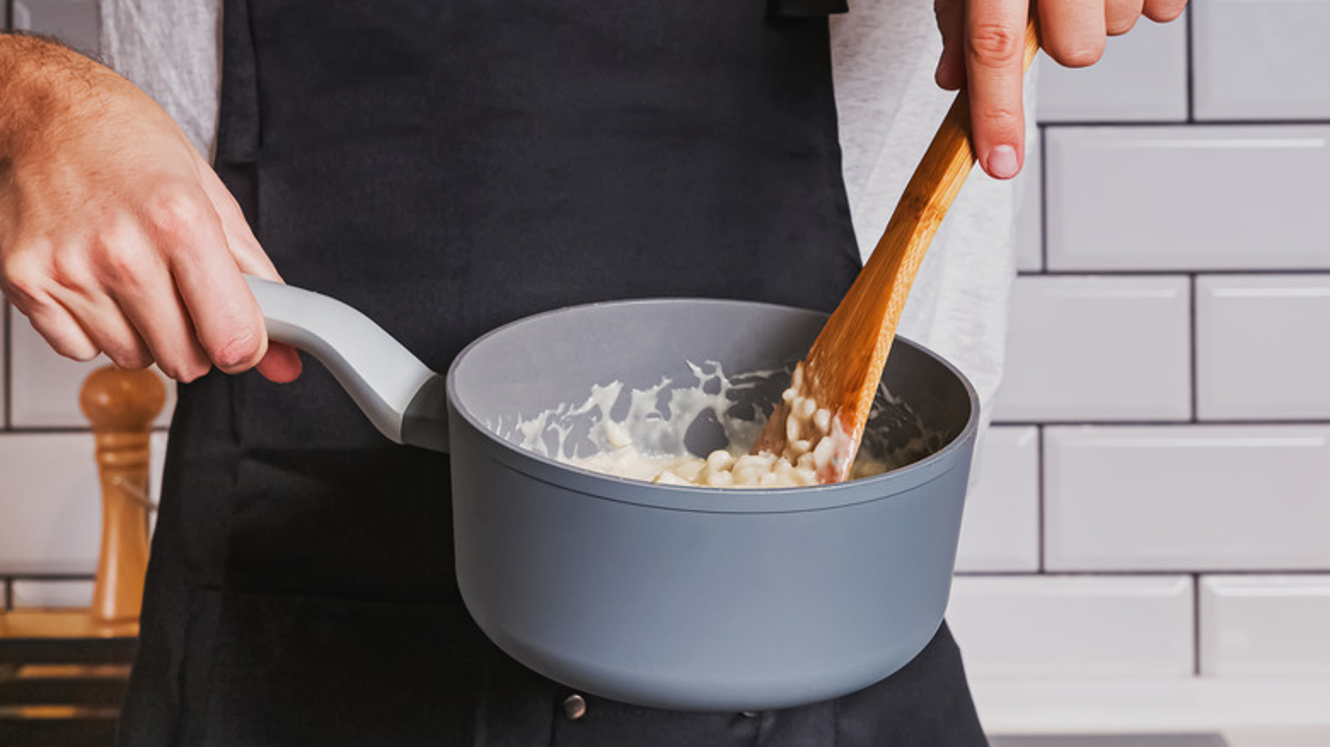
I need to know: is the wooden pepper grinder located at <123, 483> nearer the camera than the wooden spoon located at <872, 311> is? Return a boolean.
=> false
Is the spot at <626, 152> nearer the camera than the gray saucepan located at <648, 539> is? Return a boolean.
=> false
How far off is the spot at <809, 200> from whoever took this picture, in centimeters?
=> 78.8 centimeters, roughly.
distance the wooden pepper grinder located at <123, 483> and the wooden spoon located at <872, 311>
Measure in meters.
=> My estimate is 0.565 meters.
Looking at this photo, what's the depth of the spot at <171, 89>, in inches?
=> Approximately 31.1 inches.
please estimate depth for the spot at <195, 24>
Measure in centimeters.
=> Approximately 78.7 centimeters.
